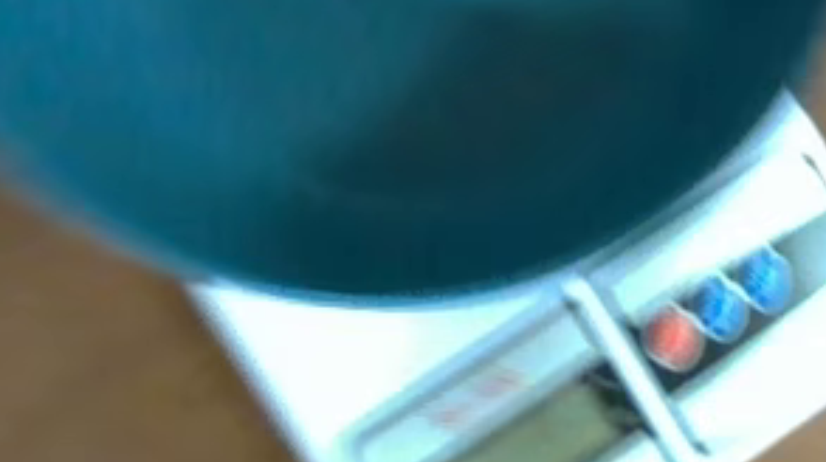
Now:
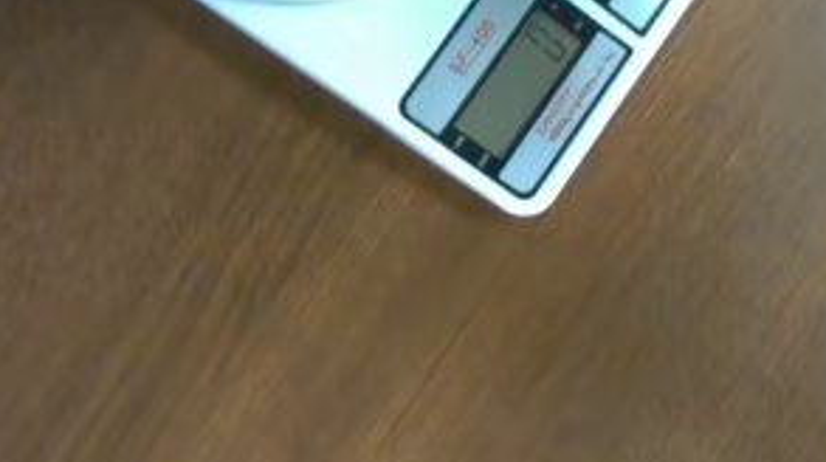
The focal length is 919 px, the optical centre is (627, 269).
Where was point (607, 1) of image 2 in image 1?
[673, 396]
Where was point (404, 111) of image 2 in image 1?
[358, 452]
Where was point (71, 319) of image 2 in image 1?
out of view
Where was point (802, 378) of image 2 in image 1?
out of view
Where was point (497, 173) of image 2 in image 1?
out of view
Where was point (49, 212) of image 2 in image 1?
out of view
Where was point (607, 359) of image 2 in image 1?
out of view
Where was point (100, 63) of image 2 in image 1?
out of view
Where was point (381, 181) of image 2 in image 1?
out of view
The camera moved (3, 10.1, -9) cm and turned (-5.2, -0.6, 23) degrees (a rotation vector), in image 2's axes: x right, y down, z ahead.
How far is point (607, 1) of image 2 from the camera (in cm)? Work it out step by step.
Same point in image 1: (673, 396)
Lens distortion: small
Corrected for the turn = (673, 396) rotated by (5.2, 0.6, -23) degrees = (711, 284)
Shift in y = 284 - 1 = 283 px
Pixels from centre = 284 - 269 = 15 px
Depth = (focal length · move down - pixels from centre · move ahead) / shift = (919 · 10.1 - 15 · (-9)) / 283 = (9281.9 - (-135)) / 283 = 9416.9 / 283 = 33.3 cm
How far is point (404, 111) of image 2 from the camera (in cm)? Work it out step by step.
Same point in image 1: (358, 452)
Lens distortion: small
Corrected for the turn = (358, 452) rotated by (5.2, 0.6, -23) degrees = (448, 455)
Shift in y = 455 - 111 = 344 px
Pixels from centre = 455 - 269 = 186 px
Depth = (focal length · move down - pixels from centre · move ahead) / shift = (919 · 10.1 - 186 · (-9)) / 344 = (9281.9 - (-1674)) / 344 = 10955.9 / 344 = 31.8 cm
